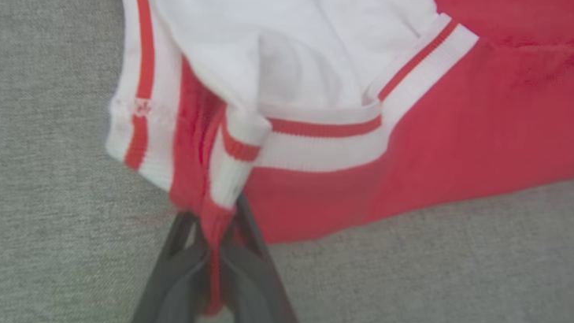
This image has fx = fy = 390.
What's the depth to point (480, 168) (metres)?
0.164 m

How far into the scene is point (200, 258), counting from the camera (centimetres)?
7.7 cm

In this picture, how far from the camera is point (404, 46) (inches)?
6.7 in

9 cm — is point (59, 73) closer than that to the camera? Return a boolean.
False

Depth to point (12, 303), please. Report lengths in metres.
0.114 m

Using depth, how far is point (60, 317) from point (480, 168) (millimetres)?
166 mm

